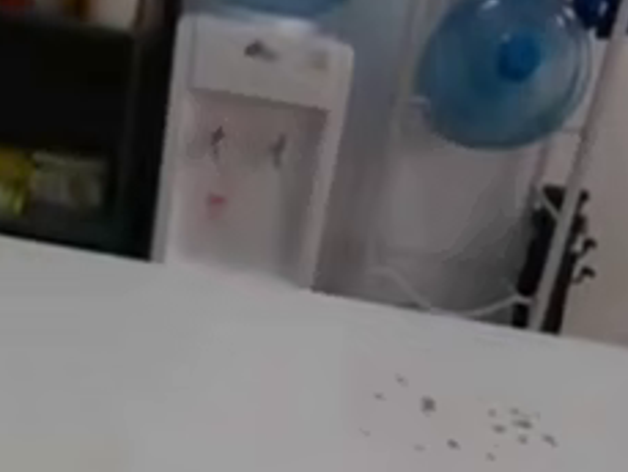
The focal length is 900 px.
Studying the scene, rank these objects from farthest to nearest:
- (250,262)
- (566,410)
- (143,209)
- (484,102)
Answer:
(143,209) > (250,262) > (484,102) > (566,410)

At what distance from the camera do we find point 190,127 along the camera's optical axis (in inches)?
61.33

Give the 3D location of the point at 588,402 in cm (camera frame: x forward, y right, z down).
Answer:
(56.7, 17.2, 10.5)

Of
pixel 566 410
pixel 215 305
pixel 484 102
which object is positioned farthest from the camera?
pixel 484 102

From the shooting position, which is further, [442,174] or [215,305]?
[442,174]

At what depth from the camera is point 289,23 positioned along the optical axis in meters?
1.601

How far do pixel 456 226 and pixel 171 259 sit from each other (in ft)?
2.260

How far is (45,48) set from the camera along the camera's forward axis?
185.3 cm

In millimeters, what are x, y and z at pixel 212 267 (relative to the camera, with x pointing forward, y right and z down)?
(1665, -191, 60)

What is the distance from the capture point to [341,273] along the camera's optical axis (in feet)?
6.669

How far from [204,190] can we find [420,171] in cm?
56.7

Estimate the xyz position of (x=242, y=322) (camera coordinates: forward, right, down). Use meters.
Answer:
(0.587, -0.048, 0.057)

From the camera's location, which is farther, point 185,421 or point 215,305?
point 215,305

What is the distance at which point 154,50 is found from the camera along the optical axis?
1.765 m

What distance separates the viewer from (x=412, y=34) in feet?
5.185

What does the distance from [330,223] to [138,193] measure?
0.430m

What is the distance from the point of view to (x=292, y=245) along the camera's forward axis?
1.647 m

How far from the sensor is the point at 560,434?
517 millimetres

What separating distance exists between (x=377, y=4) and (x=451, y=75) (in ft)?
1.286

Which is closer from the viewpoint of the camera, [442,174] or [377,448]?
[377,448]

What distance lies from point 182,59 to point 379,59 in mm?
515

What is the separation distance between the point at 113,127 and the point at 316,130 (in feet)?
1.742

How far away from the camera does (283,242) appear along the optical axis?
165.3 cm
